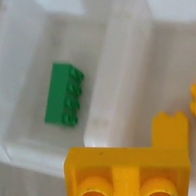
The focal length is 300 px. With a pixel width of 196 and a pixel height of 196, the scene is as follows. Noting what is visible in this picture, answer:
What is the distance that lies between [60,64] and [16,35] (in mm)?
50

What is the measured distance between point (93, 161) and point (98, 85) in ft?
0.553

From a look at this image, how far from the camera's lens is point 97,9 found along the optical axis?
0.994ft

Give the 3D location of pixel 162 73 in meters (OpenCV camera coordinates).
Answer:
(0.066, -0.025, 0.301)

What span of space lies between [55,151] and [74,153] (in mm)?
216

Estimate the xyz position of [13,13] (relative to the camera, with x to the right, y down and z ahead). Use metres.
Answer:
(-0.078, -0.079, 0.292)

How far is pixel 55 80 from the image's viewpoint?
30.9cm

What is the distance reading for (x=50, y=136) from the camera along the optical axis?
0.333m

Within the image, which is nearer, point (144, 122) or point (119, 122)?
point (119, 122)

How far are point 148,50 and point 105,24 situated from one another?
63 millimetres

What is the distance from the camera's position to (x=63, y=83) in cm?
30.5

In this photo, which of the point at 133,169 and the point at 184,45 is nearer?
the point at 133,169

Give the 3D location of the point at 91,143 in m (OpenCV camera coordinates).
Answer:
(-0.005, 0.036, 0.232)

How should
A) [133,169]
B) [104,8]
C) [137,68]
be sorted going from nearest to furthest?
[133,169] → [137,68] → [104,8]

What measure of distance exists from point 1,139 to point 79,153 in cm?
24.1

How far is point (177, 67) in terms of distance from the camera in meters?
0.297

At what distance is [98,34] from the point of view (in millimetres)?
337

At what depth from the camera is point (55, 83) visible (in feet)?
1.012

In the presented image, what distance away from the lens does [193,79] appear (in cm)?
28.9

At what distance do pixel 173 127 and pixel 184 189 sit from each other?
18.9 cm

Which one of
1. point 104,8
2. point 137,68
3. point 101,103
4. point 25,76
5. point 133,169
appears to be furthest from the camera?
point 25,76

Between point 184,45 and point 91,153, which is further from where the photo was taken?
point 184,45

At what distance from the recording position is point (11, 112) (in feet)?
1.010
